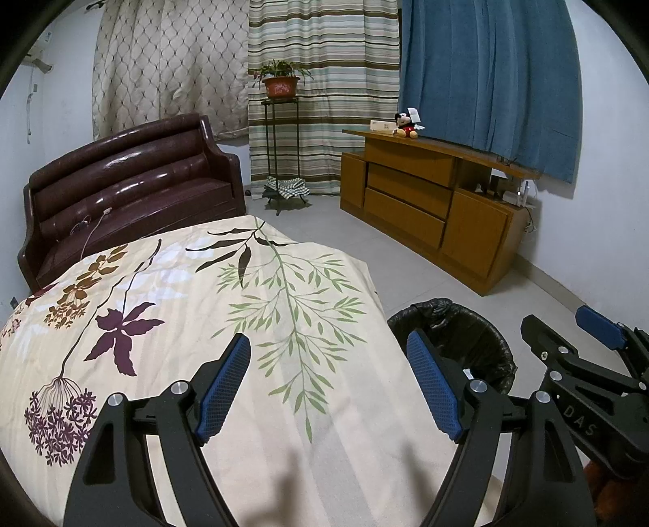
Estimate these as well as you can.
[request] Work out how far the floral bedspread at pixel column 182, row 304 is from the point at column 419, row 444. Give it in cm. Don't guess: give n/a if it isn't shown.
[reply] Approximately 30.3 centimeters.
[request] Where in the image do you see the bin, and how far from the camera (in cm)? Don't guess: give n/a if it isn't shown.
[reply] column 479, row 328, 39.5 centimeters
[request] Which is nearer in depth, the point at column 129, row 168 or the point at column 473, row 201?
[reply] The closer one is the point at column 473, row 201.
